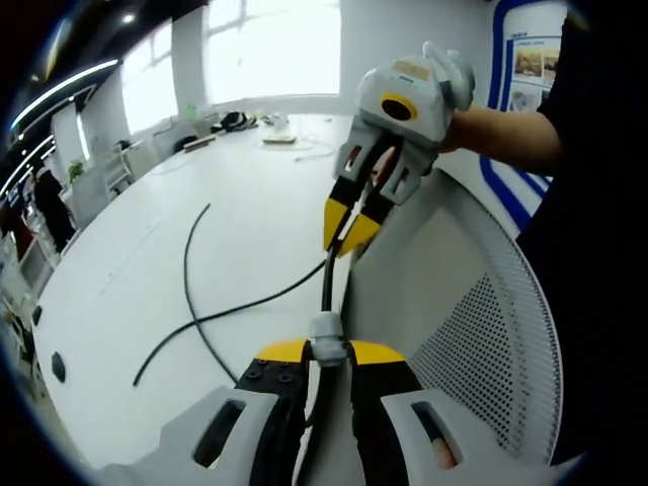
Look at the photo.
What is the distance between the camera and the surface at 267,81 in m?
Around 1.74 meters.
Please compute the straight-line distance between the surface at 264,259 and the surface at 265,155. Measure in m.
Estimated: 0.61 meters.
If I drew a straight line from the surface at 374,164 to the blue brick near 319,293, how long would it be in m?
The camera can't see the blue brick from here.
